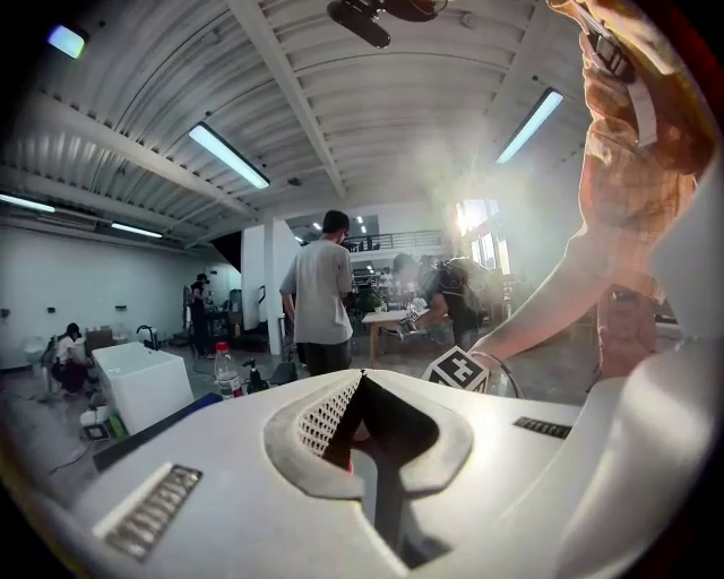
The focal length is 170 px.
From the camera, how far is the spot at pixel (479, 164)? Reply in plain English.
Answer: The spot at pixel (479, 164) is at a depth of 7.1ft.
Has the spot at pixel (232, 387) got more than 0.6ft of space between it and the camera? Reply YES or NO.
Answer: YES
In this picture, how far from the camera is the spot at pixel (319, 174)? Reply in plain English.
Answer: The distance between the lens and the spot at pixel (319, 174) is 8.1ft.
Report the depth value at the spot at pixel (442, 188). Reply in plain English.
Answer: Measured from the camera, the spot at pixel (442, 188) is 9.8ft away.
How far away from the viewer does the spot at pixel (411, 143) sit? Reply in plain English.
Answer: The camera sees the spot at pixel (411, 143) at a depth of 6.2ft.
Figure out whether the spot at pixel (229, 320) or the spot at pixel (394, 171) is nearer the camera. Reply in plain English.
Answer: Out of the spot at pixel (394, 171) and the spot at pixel (229, 320), closest to the camera is the spot at pixel (394, 171).
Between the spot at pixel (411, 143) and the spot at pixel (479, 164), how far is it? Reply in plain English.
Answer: The spot at pixel (411, 143) lies at a distance from the spot at pixel (479, 164) of about 4.3ft.
